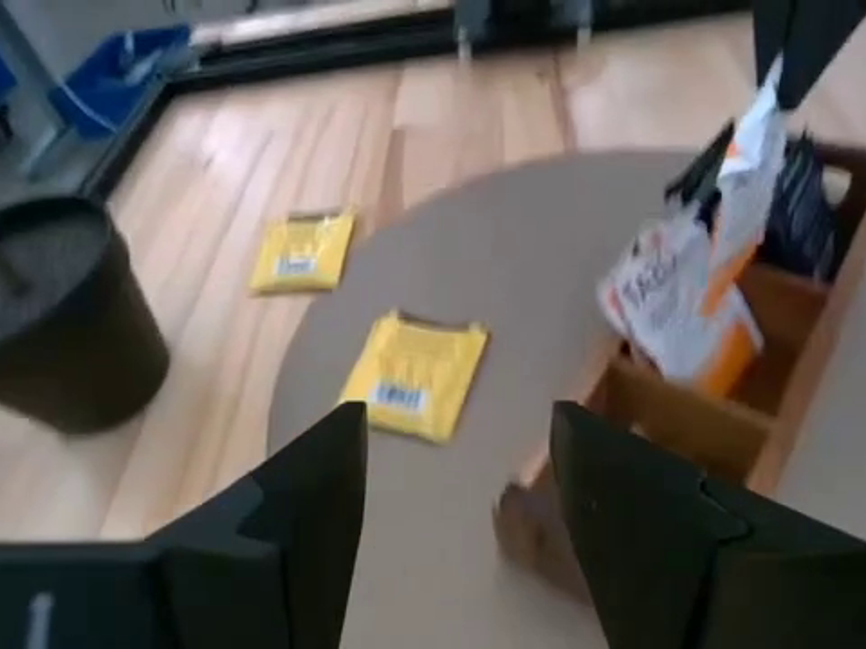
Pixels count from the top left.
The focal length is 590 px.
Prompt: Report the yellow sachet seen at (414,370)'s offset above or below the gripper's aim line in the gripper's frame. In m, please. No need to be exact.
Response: 0.07 m down.

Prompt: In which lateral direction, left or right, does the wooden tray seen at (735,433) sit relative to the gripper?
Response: Right.

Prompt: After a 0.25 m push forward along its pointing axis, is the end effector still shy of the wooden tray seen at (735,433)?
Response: No.

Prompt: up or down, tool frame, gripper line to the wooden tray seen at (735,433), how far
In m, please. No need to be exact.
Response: 0.06 m down.

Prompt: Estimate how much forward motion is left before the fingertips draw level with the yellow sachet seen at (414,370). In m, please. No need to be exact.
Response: 0.19 m.

